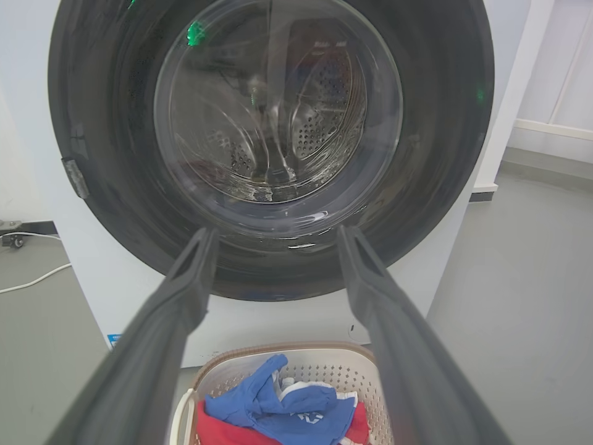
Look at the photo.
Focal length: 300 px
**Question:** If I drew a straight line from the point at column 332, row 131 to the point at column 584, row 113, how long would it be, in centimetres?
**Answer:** 176.4

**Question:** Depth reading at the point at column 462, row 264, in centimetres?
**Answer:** 92.4

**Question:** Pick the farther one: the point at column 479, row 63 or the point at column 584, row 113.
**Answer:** point at column 584, row 113

